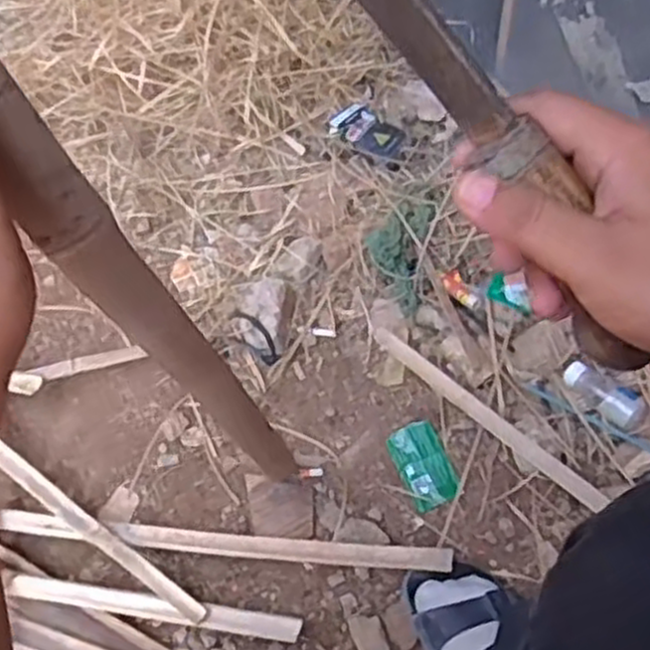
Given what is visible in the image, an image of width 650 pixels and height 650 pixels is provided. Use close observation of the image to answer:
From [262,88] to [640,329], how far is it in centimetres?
93.8

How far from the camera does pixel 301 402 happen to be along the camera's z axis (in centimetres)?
97.7

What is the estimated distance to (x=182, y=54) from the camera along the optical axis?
3.657 feet

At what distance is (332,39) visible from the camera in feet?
3.749

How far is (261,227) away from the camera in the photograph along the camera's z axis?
1113 millimetres

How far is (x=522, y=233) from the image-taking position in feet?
0.932

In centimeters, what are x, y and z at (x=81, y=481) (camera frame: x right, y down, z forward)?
(-28.3, 18.5, 96.2)

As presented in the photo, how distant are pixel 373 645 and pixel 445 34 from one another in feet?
2.257

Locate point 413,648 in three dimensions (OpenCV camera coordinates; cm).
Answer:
(9.4, 33.3, 81.4)

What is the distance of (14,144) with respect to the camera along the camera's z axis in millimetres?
313

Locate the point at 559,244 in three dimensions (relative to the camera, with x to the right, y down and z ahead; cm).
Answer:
(8.4, -2.9, 27.7)

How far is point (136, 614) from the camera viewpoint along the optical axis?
2.774 feet

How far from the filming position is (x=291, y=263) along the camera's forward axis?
106.4 centimetres

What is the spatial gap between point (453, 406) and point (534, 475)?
0.122 meters

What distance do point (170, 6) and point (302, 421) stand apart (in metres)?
0.615

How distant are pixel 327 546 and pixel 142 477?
25.9 centimetres

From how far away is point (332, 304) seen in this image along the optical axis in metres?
1.047
